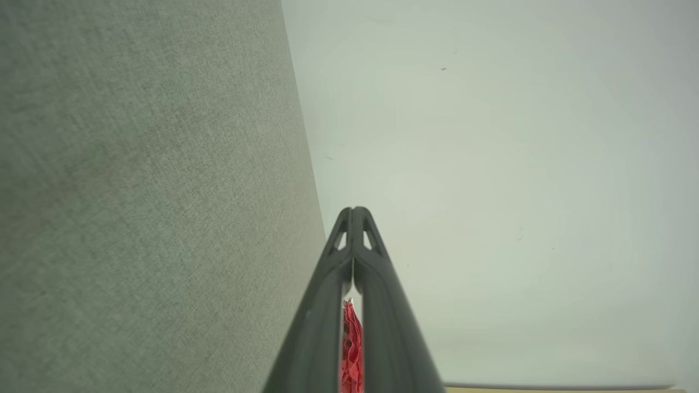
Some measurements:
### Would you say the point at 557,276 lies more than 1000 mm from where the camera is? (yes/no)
no

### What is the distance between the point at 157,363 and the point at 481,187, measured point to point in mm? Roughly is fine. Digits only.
572

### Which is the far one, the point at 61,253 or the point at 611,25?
point at 611,25

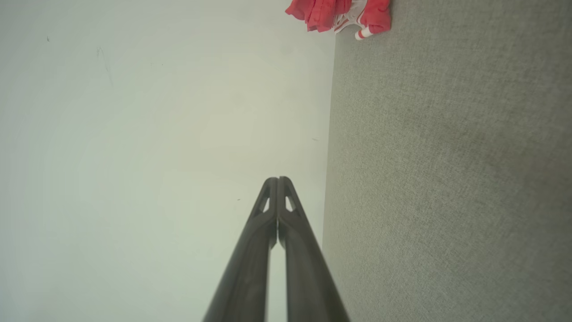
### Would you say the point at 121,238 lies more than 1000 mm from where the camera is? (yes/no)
no

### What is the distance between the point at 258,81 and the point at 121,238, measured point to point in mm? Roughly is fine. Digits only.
616

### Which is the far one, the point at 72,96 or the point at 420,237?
point at 72,96

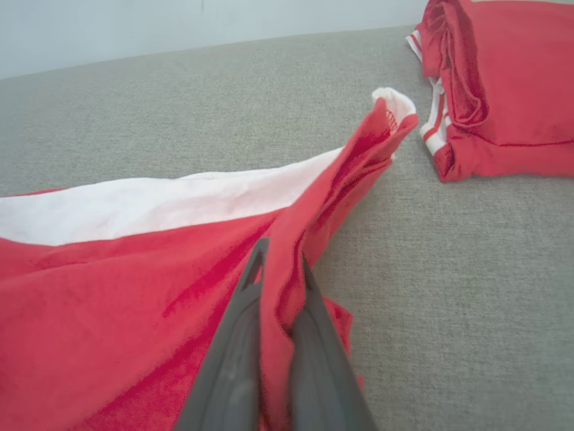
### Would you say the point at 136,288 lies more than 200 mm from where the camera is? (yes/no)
no

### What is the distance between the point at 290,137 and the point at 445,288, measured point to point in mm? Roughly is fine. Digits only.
141

